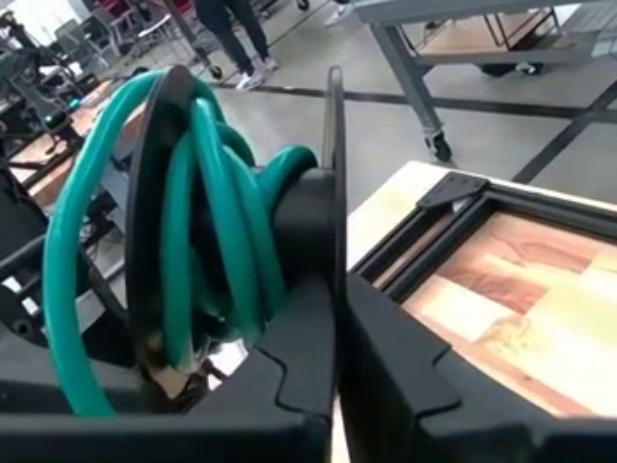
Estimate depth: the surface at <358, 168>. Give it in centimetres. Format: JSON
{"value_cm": 258.9}

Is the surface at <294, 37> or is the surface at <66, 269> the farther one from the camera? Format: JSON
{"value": "surface at <294, 37>"}

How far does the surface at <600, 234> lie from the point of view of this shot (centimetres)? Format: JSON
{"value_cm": 51.1}

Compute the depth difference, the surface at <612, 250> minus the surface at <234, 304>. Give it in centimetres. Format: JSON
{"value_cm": 38.9}

